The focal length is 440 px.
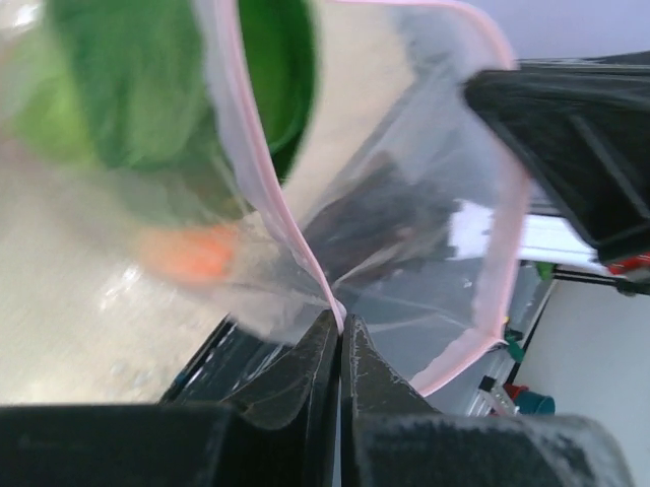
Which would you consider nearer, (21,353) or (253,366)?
(21,353)

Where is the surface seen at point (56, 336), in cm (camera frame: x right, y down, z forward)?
(-21.7, 7.6, 37.4)

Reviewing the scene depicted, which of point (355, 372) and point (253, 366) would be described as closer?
point (355, 372)

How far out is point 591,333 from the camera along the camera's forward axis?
230.2cm

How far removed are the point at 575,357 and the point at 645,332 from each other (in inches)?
14.74

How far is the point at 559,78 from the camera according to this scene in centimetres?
13.6

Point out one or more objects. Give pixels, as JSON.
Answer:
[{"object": "pink zipper", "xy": [254, 172]}]

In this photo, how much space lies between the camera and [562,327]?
242.5 cm

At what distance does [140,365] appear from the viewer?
1.374 feet

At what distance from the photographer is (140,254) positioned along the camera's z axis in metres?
0.406

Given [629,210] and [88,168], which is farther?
[88,168]

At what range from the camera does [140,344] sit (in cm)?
41.7

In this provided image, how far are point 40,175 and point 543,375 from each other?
2.597 metres

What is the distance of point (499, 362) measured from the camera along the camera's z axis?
0.828 meters

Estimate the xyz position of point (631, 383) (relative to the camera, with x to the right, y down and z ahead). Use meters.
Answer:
(1.549, 0.708, 2.063)

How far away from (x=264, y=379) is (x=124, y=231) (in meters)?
0.355

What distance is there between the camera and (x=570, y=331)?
7.816ft

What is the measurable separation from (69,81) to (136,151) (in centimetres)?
6.3
